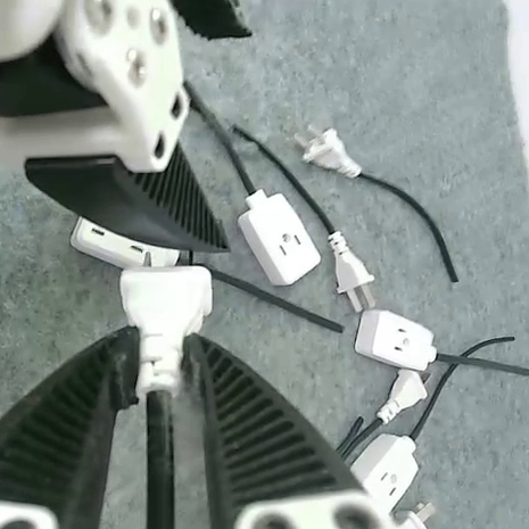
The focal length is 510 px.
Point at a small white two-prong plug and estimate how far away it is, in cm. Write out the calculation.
Pixel: (324, 150)
Endpoints: (315, 163), (343, 144)
Size in pixels = sqrt((343 - 315)^2 + (163 - 144)^2) = 34 px
Physical size ≈ 2.1 cm
Depth = focal length * physical size / size in pixels = 510 * 2.1 / 34 = 31.5 cm
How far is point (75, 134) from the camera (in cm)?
9.6
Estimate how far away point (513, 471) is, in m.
0.40
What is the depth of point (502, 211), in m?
0.41
